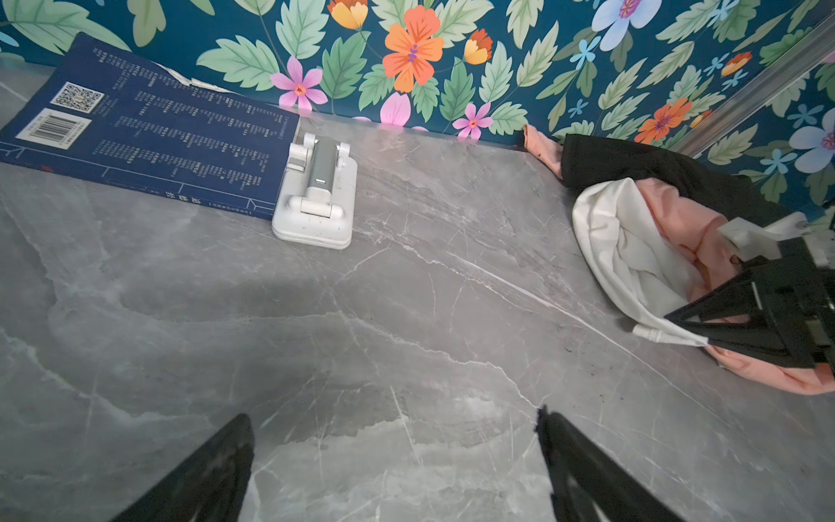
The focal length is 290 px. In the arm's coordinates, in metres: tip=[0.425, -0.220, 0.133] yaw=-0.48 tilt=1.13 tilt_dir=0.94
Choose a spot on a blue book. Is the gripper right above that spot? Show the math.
Blue book: pixel (114, 124)
Spot straight below the gripper: (339, 466)
Gap right in the picture ≈ -0.212 m
Gap up in the picture ≈ 0.214 m
Picture right, in the arm's axes = (cos(yaw), sin(yaw)) = (cos(-0.48), sin(-0.48)) = (0.887, -0.462)
Picture up, in the arm's axes = (-sin(yaw), cos(yaw)) = (0.462, 0.887)
Move = gap right · picture right + gap up · picture up = -0.212 · (0.887, -0.462) + 0.214 · (0.462, 0.887) = (-0.089, 0.288) m
Target = tip + move = (0.425, -0.220) + (-0.089, 0.288) = (0.336, 0.068) m
Length of the move = √((-0.089)² + 0.288²) = 0.301 m
Lined up (within 0.02 m)? 0.301 ≥ 0.02, so no
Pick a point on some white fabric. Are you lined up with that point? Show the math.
White fabric: pixel (645, 276)
Spot straight below the gripper: (339, 466)
Gap right in the picture ≈ 0.321 m
Gap up in the picture ≈ 0.172 m
Picture right, in the arm's axes = (cos(yaw), sin(yaw)) = (cos(-0.48), sin(-0.48)) = (0.887, -0.462)
Picture up, in the arm's axes = (-sin(yaw), cos(yaw)) = (0.462, 0.887)
Move = gap right · picture right + gap up · picture up = 0.321 · (0.887, -0.462) + 0.172 · (0.462, 0.887) = (0.364, 0.004) m
Target = tip + move = (0.425, -0.220) + (0.364, 0.004) = (0.789, -0.216) m
Length of the move = √(0.364² + 0.004²) = 0.364 m
Lined up (within 0.02 m)? 0.364 ≥ 0.02, so no
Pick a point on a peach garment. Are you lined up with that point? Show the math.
Peach garment: pixel (688, 223)
Spot straight below the gripper: (339, 466)
Gap right in the picture ≈ 0.358 m
Gap up in the picture ≈ 0.216 m
Picture right, in the arm's axes = (cos(yaw), sin(yaw)) = (cos(-0.48), sin(-0.48)) = (0.887, -0.462)
Picture up, in the arm's axes = (-sin(yaw), cos(yaw)) = (0.462, 0.887)
Move = gap right · picture right + gap up · picture up = 0.358 · (0.887, -0.462) + 0.216 · (0.462, 0.887) = (0.417, 0.026) m
Target = tip + move = (0.425, -0.220) + (0.417, 0.026) = (0.842, -0.194) m
Length of the move = √(0.417² + 0.026²) = 0.418 m
Lined up (within 0.02 m)? 0.418 ≥ 0.02, so no
